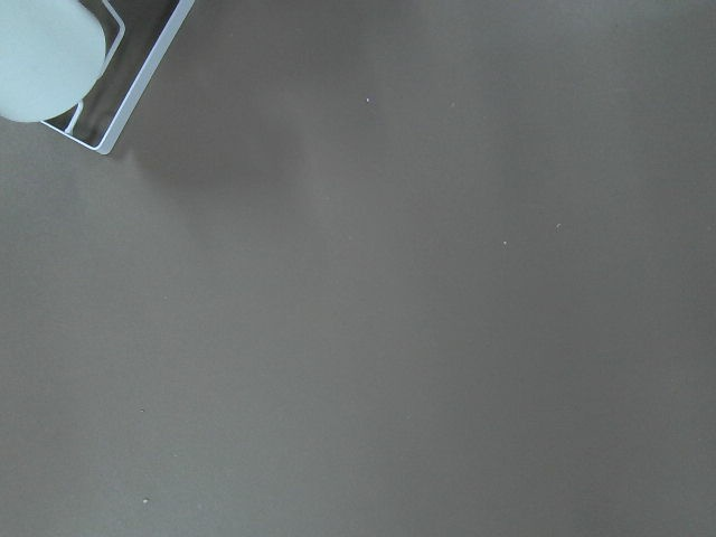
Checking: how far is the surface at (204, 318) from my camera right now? approx. 366 mm
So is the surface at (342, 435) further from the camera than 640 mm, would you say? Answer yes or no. no
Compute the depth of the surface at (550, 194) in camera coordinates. approx. 365 mm
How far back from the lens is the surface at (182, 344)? approx. 366 mm
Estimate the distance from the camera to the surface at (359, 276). approx. 365 mm
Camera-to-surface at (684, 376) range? approx. 360 mm
